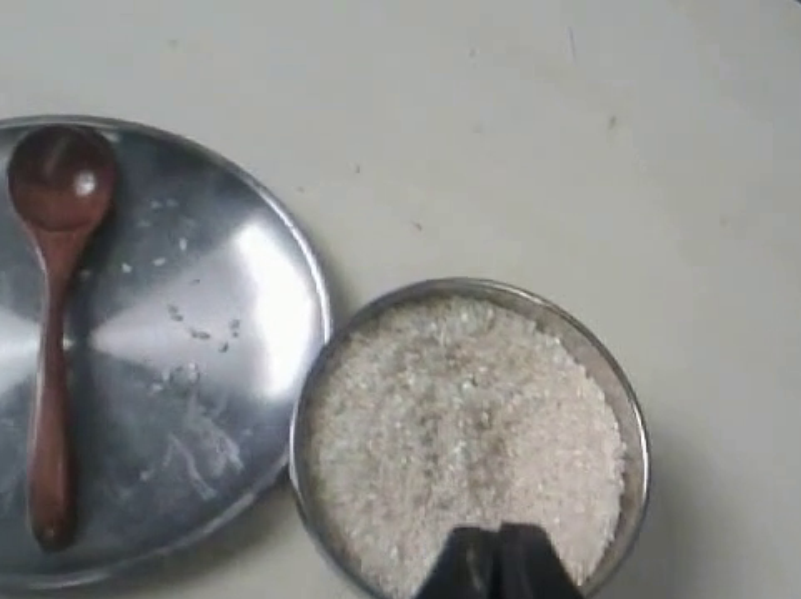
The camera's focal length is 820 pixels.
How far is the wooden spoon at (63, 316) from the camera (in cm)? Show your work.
True size ≈ 17.7 cm
Edges: (63, 127), (63, 548)
Size in the image = 548 - 127 = 421 px
Distance = focal length · true size / size in the image = 820 · 17.7 / 421 = 34.5 cm
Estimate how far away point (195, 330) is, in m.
0.354
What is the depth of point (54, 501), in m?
0.306
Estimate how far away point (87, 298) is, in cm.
34.7
